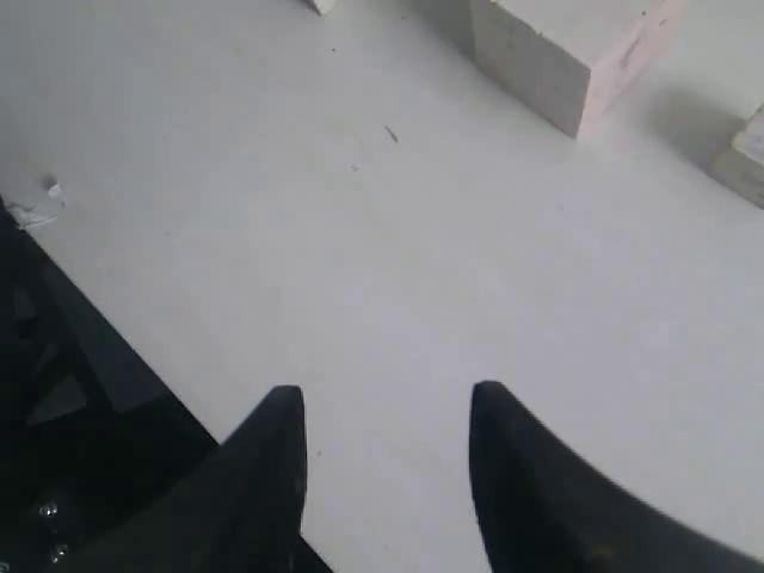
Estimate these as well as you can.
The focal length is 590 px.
Would you say my fingertips are to the left of the small white scrap @ [30, 217]? Answer in JSON.
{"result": false}
To get to the large block @ [566, 56] in this view, which way must the small white scrap @ [30, 217] slide, left or right? Answer in JSON.
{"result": "right"}
So to get the large block @ [566, 56] to the small white scrap @ [30, 217], are we moving it closer to the camera or farther from the camera? Answer in JSON.
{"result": "farther"}
in the picture, is the small white scrap @ [30, 217] down or up relative to the large block @ [566, 56]? Answer in JSON.
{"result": "down"}
